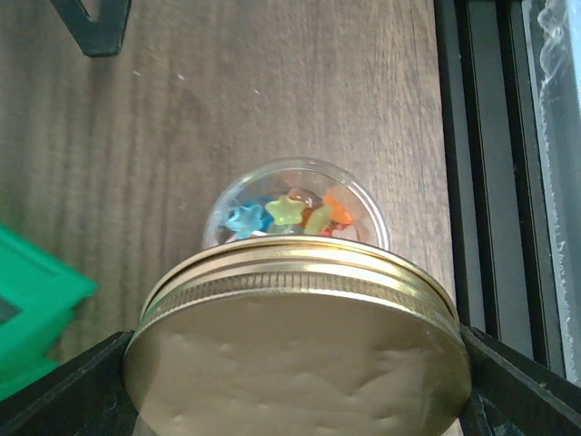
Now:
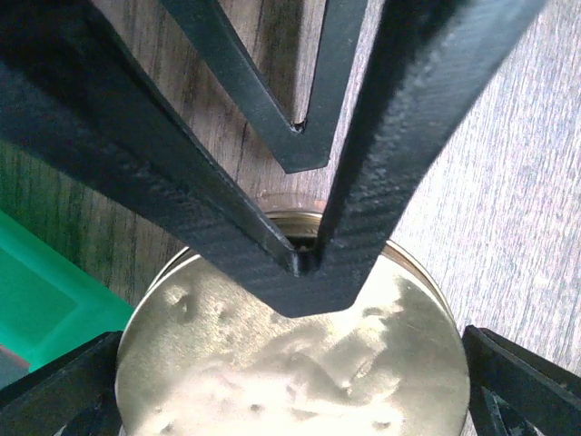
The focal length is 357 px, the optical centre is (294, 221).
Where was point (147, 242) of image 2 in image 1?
[108, 251]
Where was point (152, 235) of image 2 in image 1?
[111, 246]
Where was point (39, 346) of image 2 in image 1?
[30, 296]
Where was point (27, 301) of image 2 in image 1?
[24, 273]
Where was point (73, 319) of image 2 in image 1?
[53, 282]
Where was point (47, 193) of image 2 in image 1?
[40, 228]
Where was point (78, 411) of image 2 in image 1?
on the gripper
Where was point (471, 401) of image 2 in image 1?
on the gripper
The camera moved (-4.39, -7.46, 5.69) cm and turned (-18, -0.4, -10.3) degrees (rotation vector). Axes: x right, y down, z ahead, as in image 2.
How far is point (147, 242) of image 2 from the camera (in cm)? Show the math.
Match in image 1: (108, 251)
Lens distortion: small
With the camera's turn undone = (108, 251) rotated by (18, 0.4, 10.3) degrees = (112, 103)
Disparity in y = 103 - 242 = -139 px
Pixels from centre = 103 - 221 = -118 px
Depth = (focal length * move down - pixels from centre * move ahead) / disparity = (357 * (-7.46) - (-118) * 5.69) / (-139) = (-2663.22 - (-671.42)) / (-139) = -1991.8 / (-139) = 14.3 cm
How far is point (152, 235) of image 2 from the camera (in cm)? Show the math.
Match in image 1: (111, 246)
Lens distortion: small
With the camera's turn undone = (111, 246) rotated by (18, 0.4, 10.3) degrees = (115, 98)
Disparity in y = 98 - 235 = -137 px
Pixels from centre = 98 - 221 = -123 px
Depth = (focal length * move down - pixels from centre * move ahead) / disparity = (357 * (-7.46) - (-123) * 5.69) / (-137) = (-2663.22 - (-699.87)) / (-137) = -1963.35 / (-137) = 14.3 cm
